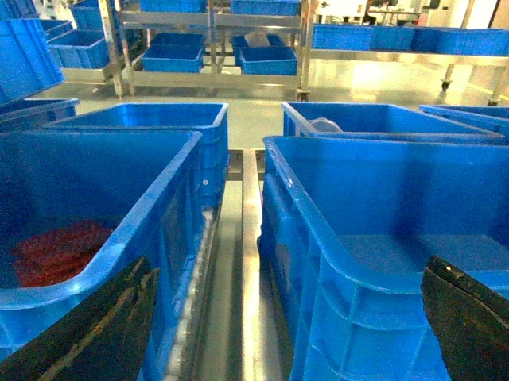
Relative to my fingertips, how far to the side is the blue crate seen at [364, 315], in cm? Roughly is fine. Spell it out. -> right: five centimetres
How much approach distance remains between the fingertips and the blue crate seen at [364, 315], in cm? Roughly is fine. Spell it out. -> four centimetres
